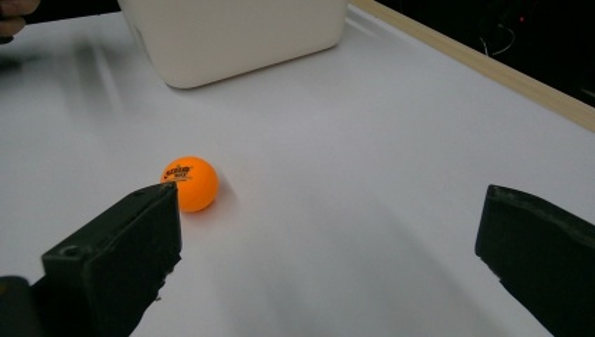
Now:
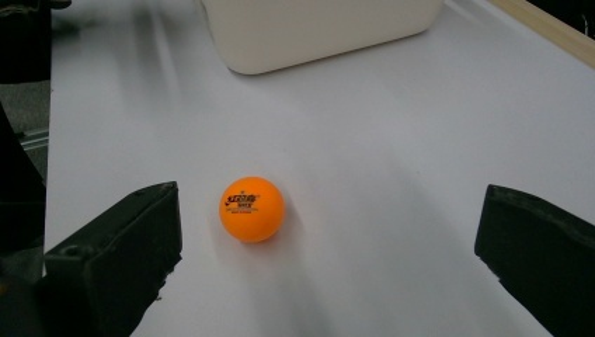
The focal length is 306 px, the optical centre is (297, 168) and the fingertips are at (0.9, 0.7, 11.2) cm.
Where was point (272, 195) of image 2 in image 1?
[205, 168]
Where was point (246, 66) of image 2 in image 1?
[181, 80]
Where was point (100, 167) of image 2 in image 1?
[49, 173]
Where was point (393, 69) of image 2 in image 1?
[311, 76]
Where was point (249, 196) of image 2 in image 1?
[184, 167]
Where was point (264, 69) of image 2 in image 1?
[198, 82]
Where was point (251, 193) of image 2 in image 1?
[186, 165]
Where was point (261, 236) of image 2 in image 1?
[198, 203]
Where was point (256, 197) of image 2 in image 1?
[189, 168]
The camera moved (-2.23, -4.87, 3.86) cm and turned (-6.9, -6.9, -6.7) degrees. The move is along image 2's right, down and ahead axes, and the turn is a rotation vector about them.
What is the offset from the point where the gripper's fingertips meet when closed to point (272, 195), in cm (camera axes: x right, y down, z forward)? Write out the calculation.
Same point in image 1: (205, 168)
Lens distortion: small
With the camera's turn undone = (205, 168) rotated by (6.9, 6.9, 6.7) degrees = (246, 123)
Shift in y = 123 − 195 = -72 px
Pixels from centre = 123 − 168 = -45 px
Depth = (focal length × move down − pixels from centre × move ahead) ÷ shift = (306 × (-4.87) − (-45) × 3.86) ÷ (-72) = (-1490.22 − (-173.7)) ÷ (-72) = -1316.52 ÷ (-72) = 18.3 cm
Right of the camera = (x − centre x) × depth ÷ focal length = (272 − 297) × 18.3 ÷ 306 = -1.5 cm
Down from the camera = (y − centre y) × depth ÷ focal length = (195 − 168) × 18.3 ÷ 306 = 1.6 cm
Offset = (right, down, depth) − fingertips = (-1.5, 1.6, 18.3) − (0.9, 0.7, 11.2) = (-2.4, 0.9, 7.1) cm
Is that point where the fingertips would close? no
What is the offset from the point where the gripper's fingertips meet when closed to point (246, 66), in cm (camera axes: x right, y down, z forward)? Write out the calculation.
Same point in image 1: (181, 80)
Lens distortion: small
With the camera's turn undone = (181, 80) rotated by (6.9, 6.9, 6.7) degrees = (230, 31)
Shift in y = 31 − 66 = -35 px
Pixels from centre = 31 − 168 = -137 px
Depth = (focal length × move down − pixels from centre × move ahead) ÷ shift = (306 × (-4.87) − (-137) × 3.86) ÷ (-35) = (-1490.22 − (-528.82)) ÷ (-35) = -961.4 ÷ (-35) = 27.5 cm
Right of the camera = (x − centre x) × depth ÷ focal length = (246 − 297) × 27.5 ÷ 306 = -4.6 cm
Down from the camera = (y − centre y) × depth ÷ focal length = (66 − 168) × 27.5 ÷ 306 = -9.2 cm
Offset = (right, down, depth) − fingertips = (-4.6, -9.2, 27.5) − (0.9, 0.7, 11.2) = (-5.5, -9.9, 16.3) cm
Is that point where the fingertips would close? no
